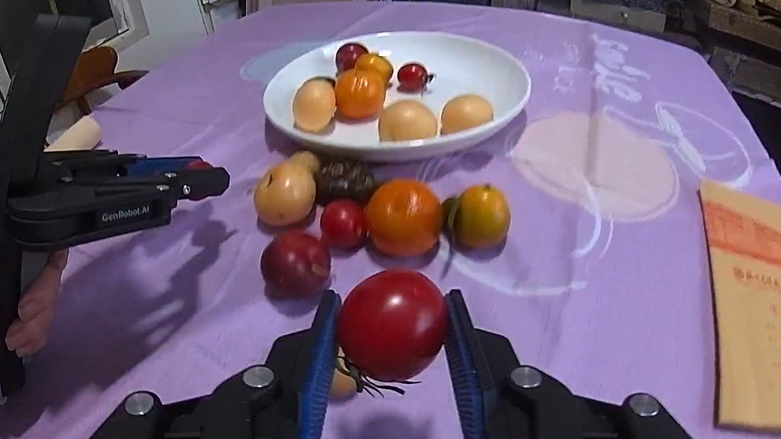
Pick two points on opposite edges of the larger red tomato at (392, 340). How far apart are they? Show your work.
Actual size ≈ 3.2 cm
Opposite edges: (392, 269), (392, 382)
Size in pixels = 382 - 269 = 113 px
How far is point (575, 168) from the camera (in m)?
0.298
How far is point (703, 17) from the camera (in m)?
0.873
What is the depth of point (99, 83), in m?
0.901
